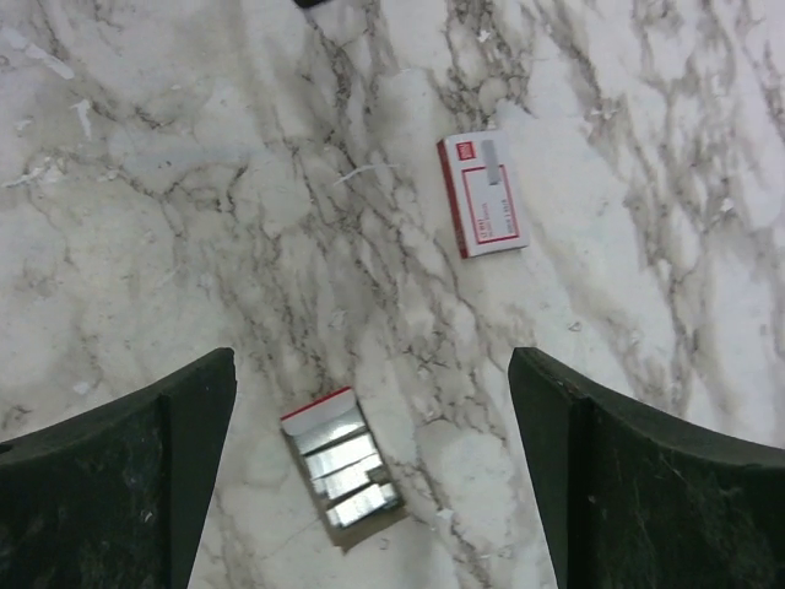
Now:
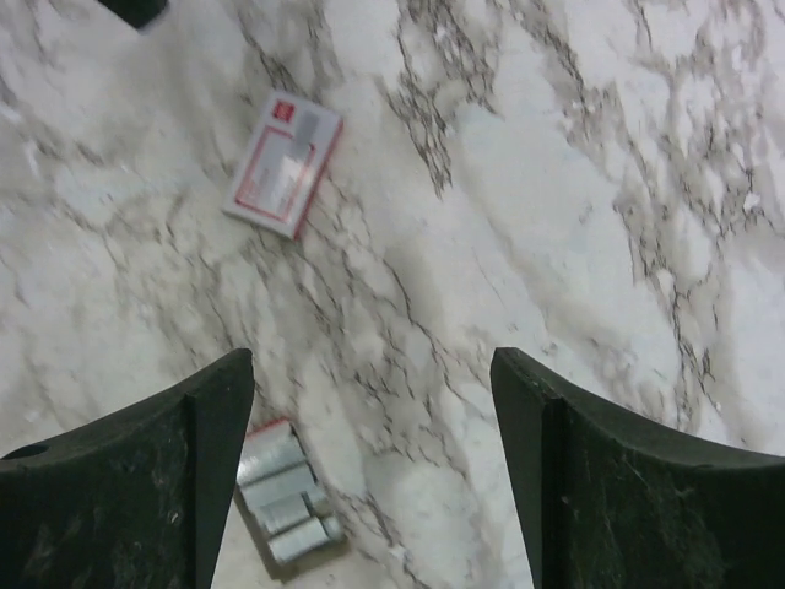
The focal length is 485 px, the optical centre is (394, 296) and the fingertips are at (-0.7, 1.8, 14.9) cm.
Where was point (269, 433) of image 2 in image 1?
[329, 403]
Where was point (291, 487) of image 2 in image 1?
[350, 455]
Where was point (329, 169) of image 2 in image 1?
[385, 152]
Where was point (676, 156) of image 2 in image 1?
[671, 163]
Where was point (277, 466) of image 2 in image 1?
[338, 434]
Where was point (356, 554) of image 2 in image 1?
[408, 518]
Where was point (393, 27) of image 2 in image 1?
[442, 25]
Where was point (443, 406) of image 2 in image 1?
[485, 377]
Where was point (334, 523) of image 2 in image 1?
[390, 489]
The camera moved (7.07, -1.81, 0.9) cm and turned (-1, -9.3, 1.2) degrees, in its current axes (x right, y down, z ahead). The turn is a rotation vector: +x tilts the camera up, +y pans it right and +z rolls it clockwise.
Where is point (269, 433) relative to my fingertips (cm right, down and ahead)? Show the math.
Match in image 1: (329, 403)
Lens distortion: small
Corrected for the turn = (329, 403) rotated by (1, 9.3, -1.2) degrees = (410, 394)
Disparity in x = 410 - 269 = 141 px
Pixels from centre = 410 - 394 = 16 px
Depth = (focal length × move right - pixels from centre × move ahead) / disparity = (485 × 7.07 - 16 × 0.9) / 141 = (3428.95 - 14.4) / 141 = 3414.55 / 141 = 24.2 cm
Right of the camera = (x - centre x) × depth / focal length = (269 - 394) × 24.2 / 485 = -6.2 cm
Down from the camera = (y - centre y) × depth / focal length = (433 - 296) × 24.2 / 485 = 6.8 cm
Offset = (right, down, depth) - fingertips = (-6.2, 6.8, 24.2) - (-0.7, 1.8, 14.9) = (-5.5, 5.0, 9.3) cm
Between the fingers? no
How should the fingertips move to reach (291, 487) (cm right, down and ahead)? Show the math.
Match in image 1: (350, 455)
Lens distortion: small
Corrected for the turn = (350, 455) rotated by (1, 9.3, -1.2) degrees = (432, 446)
Disparity in x = 432 - 291 = 141 px
Pixels from centre = 432 - 394 = 38 px
Depth = (focal length × move right - pixels from centre × move ahead) / disparity = (485 × 7.07 - 38 × 0.9) / 141 = (3428.95 - 34.2) / 141 = 3394.75 / 141 = 24.1 cm
Right of the camera = (x - centre x) × depth / focal length = (291 - 394) × 24.1 / 485 = -5.1 cm
Down from the camera = (y - centre y) × depth / focal length = (487 - 296) × 24.1 / 485 = 9.5 cm
Offset = (right, down, depth) - fingertips = (-5.1, 9.5, 24.1) - (-0.7, 1.8, 14.9) = (-4.4, 7.7, 9.2) cm
Between the fingers? no
